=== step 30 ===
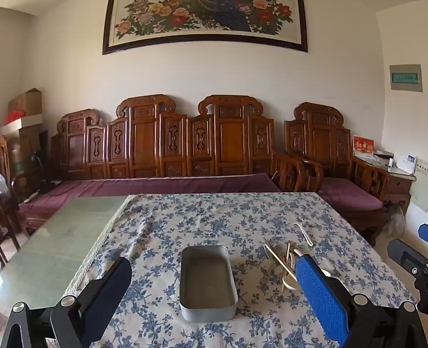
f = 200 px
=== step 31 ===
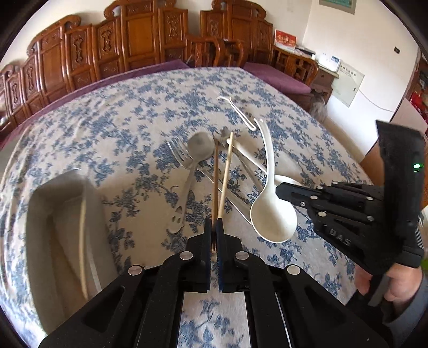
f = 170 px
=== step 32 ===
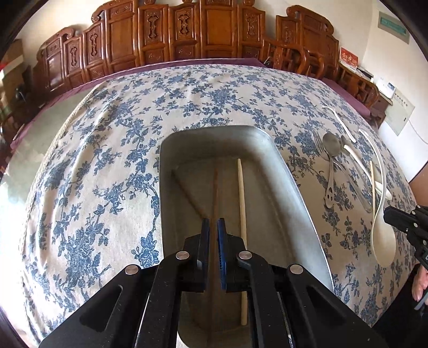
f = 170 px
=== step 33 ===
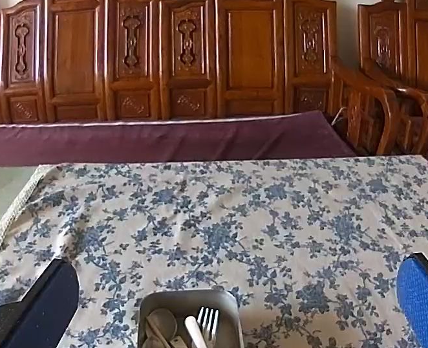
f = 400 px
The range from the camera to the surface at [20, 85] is 5.0ft.
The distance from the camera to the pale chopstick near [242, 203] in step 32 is 0.6ft.
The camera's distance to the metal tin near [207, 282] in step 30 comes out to 1.5ft.
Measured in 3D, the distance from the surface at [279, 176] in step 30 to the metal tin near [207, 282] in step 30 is 3.7ft.
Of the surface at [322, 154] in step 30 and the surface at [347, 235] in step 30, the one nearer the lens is the surface at [347, 235] in step 30.
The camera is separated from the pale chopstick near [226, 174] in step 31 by 0.7ft.
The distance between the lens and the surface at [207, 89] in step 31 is 1.4ft.
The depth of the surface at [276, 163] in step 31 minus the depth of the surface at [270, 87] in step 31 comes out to -0.7ft.
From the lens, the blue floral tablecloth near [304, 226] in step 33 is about 2.3ft away.
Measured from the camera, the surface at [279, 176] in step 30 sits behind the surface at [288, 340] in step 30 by 3.7ft.
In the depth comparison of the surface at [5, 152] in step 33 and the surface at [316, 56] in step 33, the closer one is the surface at [5, 152] in step 33.
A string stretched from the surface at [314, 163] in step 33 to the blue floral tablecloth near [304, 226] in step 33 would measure 0.9ft.
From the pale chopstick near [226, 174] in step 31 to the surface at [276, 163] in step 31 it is 0.3ft.
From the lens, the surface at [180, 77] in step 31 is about 1.5ft away.
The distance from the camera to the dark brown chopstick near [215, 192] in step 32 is 0.6ft.
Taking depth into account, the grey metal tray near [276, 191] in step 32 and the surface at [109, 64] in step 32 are 4.6ft apart.
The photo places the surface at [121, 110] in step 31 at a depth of 1.1ft.
